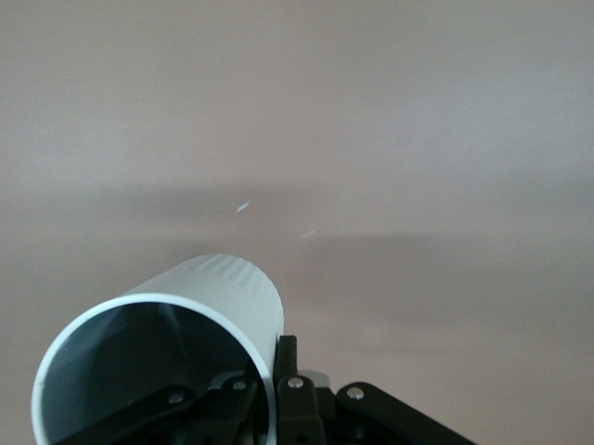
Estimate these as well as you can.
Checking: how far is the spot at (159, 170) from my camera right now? About 32.0 cm.
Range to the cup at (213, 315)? Its depth is about 13.0 cm.
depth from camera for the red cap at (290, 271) I can't see the red cap here.
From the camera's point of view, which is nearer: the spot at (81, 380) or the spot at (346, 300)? I'd say the spot at (81, 380).
